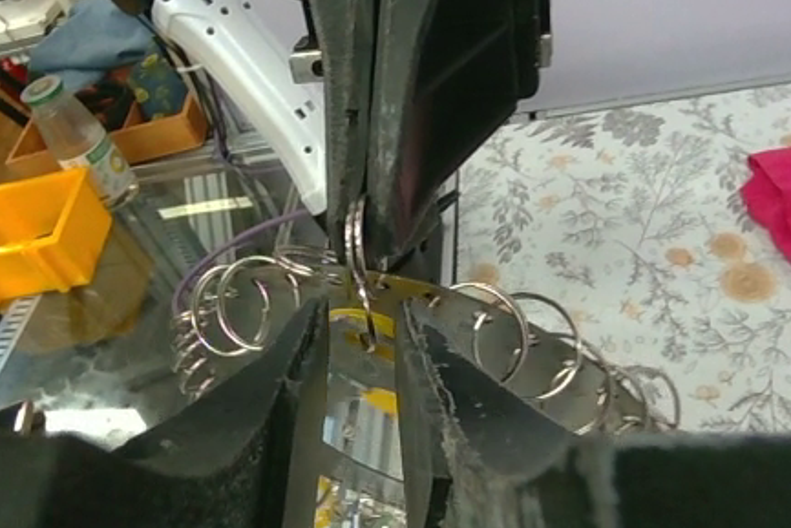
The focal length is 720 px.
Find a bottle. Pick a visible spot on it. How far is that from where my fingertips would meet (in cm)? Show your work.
Where the fingertips would meet: at (363, 309), depth ~ 14.9 cm
Bottle: at (77, 139), depth ~ 80.4 cm
Forward = object depth - fingertip depth = 80.4 - 14.9 = 65.5 cm
Right of the fingertips ~ -32.5 cm
Down from the fingertips ~ -10.9 cm
Distance = sqrt(forward**2 + right**2 + down**2) = sqrt(65.5**2 + (-32.5)**2 + (-10.9)**2) = 73.9 cm
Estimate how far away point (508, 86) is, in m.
0.195
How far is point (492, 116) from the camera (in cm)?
19.1
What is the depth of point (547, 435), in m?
0.074
